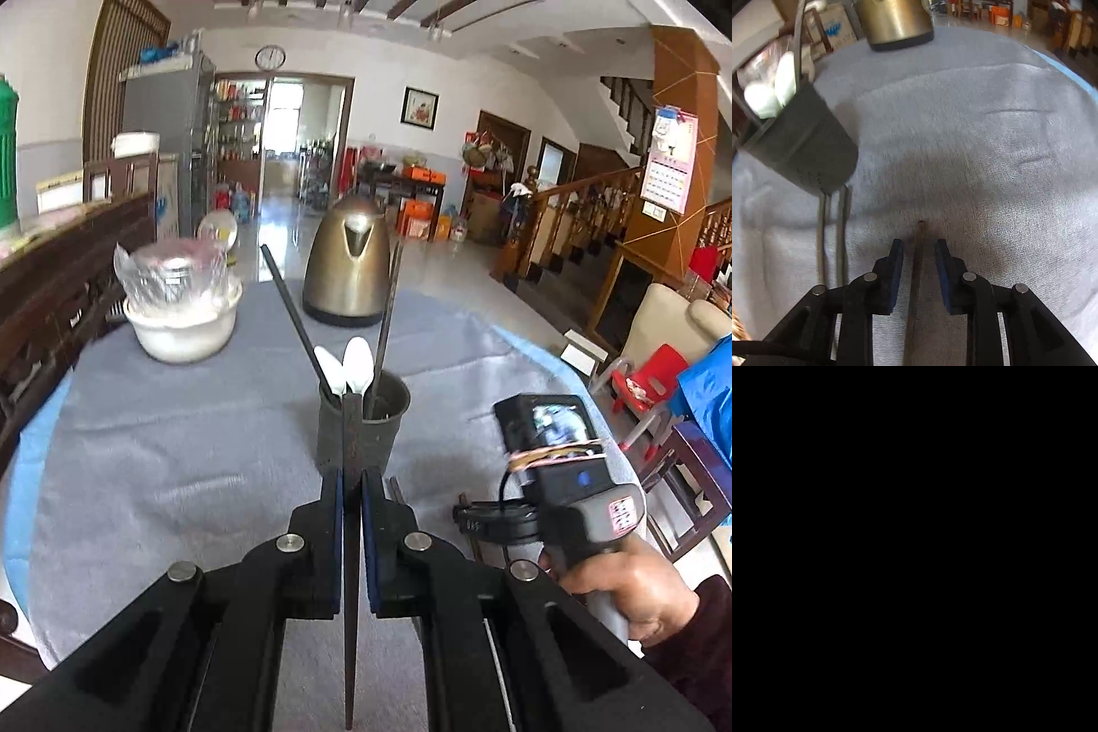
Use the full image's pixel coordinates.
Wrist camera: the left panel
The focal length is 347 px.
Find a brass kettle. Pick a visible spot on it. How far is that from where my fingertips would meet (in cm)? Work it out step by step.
Where the fingertips would meet: pixel (345, 476), depth ≈ 13.1 cm
Brass kettle: pixel (346, 264), depth ≈ 53.6 cm
Forward = object depth - fingertip depth = 53.6 - 13.1 = 40.5 cm
Right of the fingertips ≈ 0.2 cm
Down from the fingertips ≈ -23.2 cm
Distance = √(forward² + right² + down²) = √(40.5² + 0.2² + (-23.2)²) = 46.7 cm
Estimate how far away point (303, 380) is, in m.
0.470
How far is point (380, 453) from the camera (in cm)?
31.4
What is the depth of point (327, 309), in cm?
58.2
